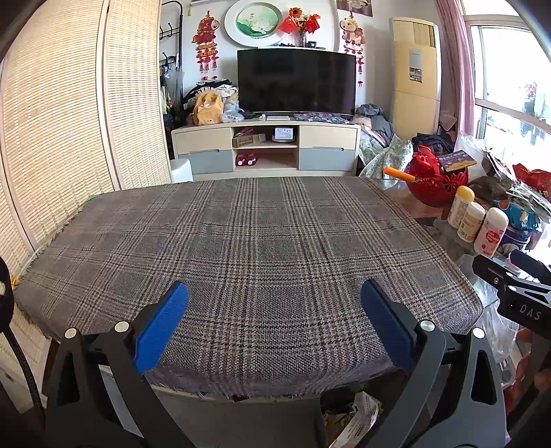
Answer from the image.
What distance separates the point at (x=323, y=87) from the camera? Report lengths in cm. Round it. 160
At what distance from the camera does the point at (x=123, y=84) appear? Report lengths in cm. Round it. 61
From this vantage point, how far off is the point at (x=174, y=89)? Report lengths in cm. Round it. 155
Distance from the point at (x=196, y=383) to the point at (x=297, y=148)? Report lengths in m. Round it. 1.59
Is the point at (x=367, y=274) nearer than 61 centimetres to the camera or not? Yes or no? Yes.
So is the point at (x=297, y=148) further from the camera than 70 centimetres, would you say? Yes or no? Yes.
